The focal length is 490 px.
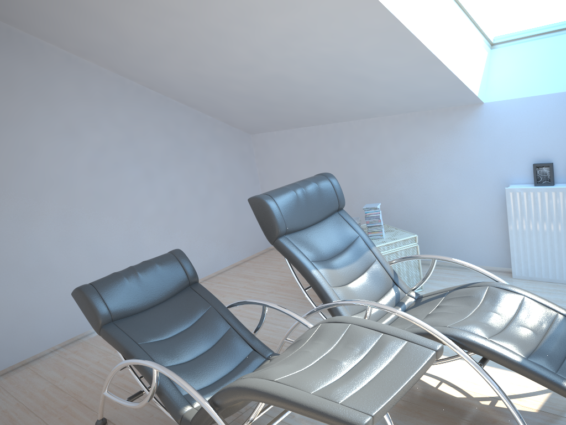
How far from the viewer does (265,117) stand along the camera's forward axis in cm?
537

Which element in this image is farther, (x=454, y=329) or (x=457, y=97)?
(x=457, y=97)

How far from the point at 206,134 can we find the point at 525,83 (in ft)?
10.8

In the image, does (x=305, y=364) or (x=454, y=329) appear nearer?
(x=305, y=364)

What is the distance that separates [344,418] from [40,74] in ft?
13.1

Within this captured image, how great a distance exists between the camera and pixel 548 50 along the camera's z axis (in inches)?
152

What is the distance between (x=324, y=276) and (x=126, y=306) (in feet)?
3.92

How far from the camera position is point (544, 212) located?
389cm

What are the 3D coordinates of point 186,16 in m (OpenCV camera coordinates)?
(-0.69, -1.40, 3.50)

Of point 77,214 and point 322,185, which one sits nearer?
point 322,185

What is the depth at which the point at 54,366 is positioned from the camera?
4.11 metres

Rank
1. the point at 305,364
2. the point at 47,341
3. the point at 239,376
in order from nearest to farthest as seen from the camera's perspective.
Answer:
the point at 305,364, the point at 239,376, the point at 47,341

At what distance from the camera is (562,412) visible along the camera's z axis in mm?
2513

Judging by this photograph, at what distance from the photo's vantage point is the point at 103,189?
4735mm

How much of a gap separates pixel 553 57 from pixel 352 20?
5.78 feet

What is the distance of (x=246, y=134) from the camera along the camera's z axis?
6053 mm

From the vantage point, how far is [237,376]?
274 cm

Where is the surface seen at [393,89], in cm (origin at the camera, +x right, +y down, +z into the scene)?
(93, -104, 413)

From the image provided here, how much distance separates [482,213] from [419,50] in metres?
1.70

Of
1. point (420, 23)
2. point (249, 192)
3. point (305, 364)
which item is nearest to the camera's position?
point (305, 364)

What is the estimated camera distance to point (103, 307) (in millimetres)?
2810

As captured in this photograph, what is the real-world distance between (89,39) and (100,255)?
1970mm

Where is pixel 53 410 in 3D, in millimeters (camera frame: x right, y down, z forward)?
(-1594, 1378, 3409)
